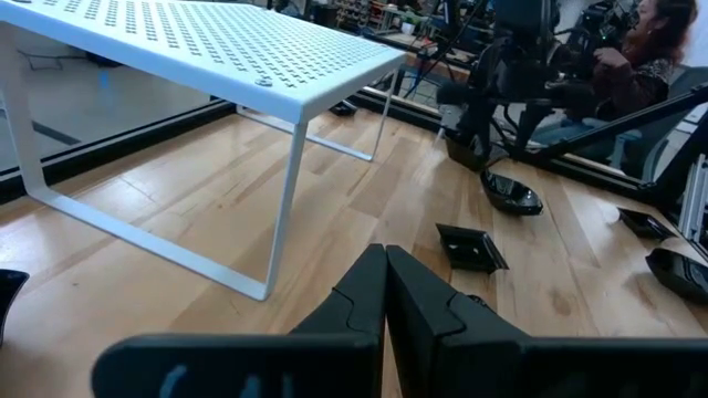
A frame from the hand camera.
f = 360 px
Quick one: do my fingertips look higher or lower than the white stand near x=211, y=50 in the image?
Lower.

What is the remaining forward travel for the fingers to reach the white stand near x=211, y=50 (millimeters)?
Around 151 millimeters.

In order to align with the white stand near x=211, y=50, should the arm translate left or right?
Left.

